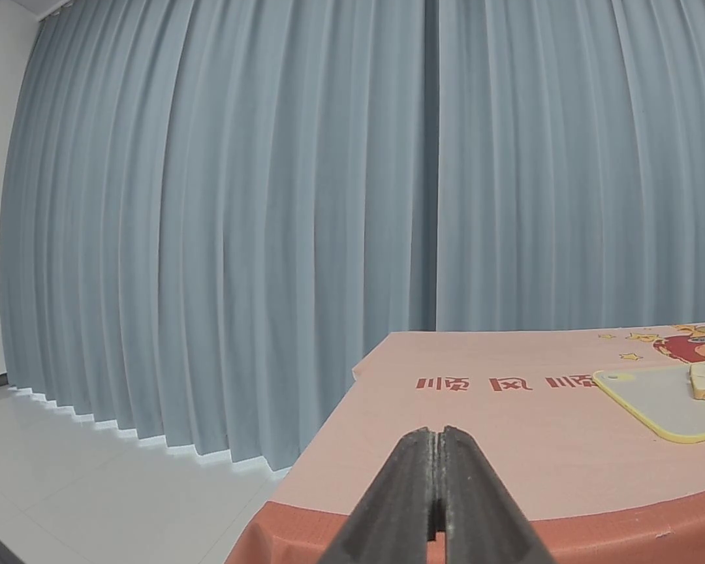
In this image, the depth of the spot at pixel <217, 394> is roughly 143.4 cm.
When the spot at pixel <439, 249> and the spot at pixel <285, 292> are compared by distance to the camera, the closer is the spot at pixel <439, 249>.
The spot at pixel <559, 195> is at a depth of 103.0 cm.
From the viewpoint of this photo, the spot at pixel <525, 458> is 22.5 cm away.
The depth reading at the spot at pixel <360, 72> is 117.3 cm.
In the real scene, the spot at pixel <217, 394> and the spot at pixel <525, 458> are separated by 145.1 cm, point to point.
